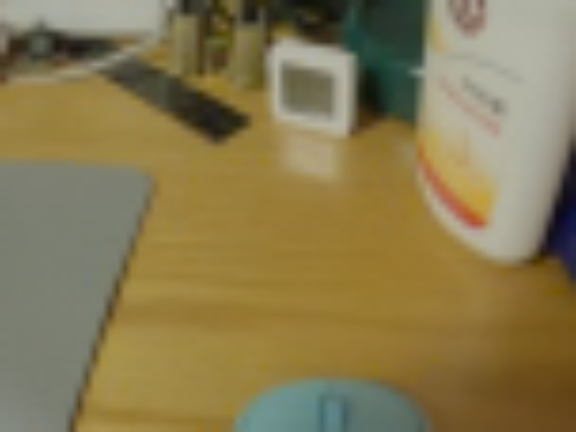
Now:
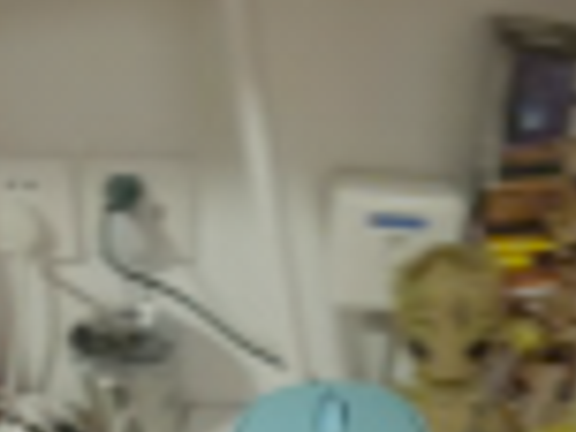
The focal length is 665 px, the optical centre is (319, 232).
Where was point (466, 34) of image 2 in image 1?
out of view
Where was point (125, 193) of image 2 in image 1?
out of view
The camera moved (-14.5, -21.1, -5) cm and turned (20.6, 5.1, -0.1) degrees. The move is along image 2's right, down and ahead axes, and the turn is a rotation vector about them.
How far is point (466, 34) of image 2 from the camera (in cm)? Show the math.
In image 1: out of view, so can't triangulate
Depth by eye ~ 43.8 cm
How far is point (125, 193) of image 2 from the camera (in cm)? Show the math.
In image 1: out of view, so can't triangulate
Depth by eye ~ 47.4 cm
